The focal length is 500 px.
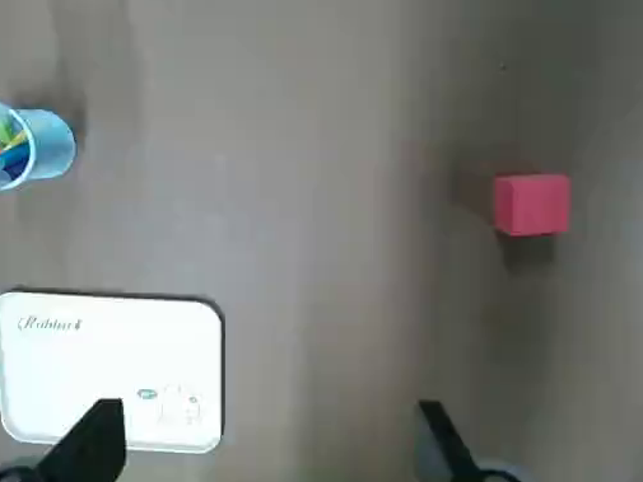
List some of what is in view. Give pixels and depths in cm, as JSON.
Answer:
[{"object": "red foam block", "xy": [532, 205], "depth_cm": 55.0}]

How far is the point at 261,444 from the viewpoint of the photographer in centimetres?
67.6

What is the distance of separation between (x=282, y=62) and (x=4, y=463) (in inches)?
26.66

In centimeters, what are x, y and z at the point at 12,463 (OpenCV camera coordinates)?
(-44.6, 32.1, 68.0)

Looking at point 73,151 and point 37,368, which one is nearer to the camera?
point 73,151

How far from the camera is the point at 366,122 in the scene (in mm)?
588

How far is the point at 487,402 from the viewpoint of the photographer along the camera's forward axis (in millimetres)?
666

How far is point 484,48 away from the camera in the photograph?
573 mm

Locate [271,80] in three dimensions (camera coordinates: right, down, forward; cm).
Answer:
(-5.8, -18.7, 57.7)

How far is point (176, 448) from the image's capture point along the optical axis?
0.675m

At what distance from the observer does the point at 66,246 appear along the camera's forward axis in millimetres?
615

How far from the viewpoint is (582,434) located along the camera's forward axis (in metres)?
0.677

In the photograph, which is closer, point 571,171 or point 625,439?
point 571,171

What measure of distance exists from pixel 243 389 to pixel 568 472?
0.463m

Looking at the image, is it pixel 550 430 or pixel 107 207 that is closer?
pixel 107 207

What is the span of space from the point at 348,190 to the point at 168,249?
0.779ft

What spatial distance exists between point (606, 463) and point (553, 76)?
1.713ft

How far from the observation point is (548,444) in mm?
680
